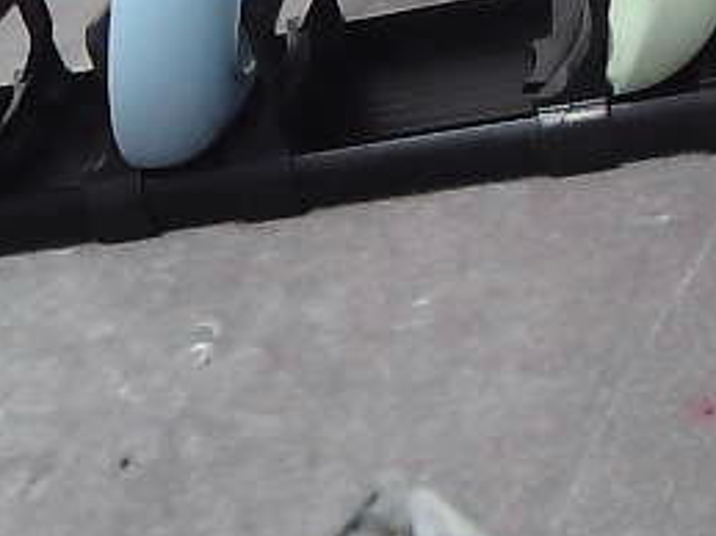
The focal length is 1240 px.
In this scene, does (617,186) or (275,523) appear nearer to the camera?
(275,523)

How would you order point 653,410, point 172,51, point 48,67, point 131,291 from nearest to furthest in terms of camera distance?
point 653,410
point 172,51
point 131,291
point 48,67

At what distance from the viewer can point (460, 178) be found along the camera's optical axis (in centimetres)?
41.4

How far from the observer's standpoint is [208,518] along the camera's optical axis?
1.048 feet

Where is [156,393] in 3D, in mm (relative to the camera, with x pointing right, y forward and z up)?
(-59, 368, -37)

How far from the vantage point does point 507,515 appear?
290 mm

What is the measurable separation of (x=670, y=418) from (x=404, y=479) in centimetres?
6.7

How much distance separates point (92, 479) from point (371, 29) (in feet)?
0.766

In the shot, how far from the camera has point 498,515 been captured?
0.954ft

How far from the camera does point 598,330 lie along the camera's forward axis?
1.097ft

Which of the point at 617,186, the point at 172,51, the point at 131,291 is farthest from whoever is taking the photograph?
the point at 131,291

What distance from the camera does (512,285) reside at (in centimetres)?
36.2

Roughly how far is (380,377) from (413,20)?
0.201 m

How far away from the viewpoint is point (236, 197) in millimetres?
433

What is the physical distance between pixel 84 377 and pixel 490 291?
128 mm

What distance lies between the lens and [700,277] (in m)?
0.339

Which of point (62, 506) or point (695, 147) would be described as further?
point (695, 147)

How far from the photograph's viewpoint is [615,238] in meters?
0.366

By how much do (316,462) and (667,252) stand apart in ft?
0.384

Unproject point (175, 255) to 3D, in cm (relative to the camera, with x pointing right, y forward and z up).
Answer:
(-6.2, 43.0, 0.4)

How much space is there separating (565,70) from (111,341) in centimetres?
17.2

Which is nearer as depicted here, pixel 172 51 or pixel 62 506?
pixel 62 506

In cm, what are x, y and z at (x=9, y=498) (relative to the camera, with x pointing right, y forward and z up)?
(-9.6, 34.9, -6.4)
